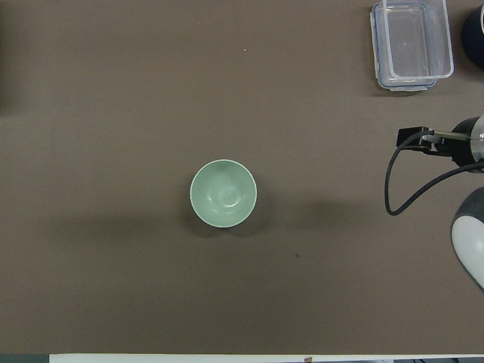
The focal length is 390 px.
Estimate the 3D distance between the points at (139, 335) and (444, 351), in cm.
63.0
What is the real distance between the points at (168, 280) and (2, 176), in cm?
42.2
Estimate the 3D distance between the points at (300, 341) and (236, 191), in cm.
33.6
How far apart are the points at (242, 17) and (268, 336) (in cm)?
69.5
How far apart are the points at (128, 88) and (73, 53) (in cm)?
14.8
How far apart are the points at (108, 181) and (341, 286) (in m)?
0.543
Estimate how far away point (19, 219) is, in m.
0.842
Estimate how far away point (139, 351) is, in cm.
81.4
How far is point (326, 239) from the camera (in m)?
0.841
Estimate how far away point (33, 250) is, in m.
0.836
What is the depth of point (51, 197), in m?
0.843
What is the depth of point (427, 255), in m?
0.837
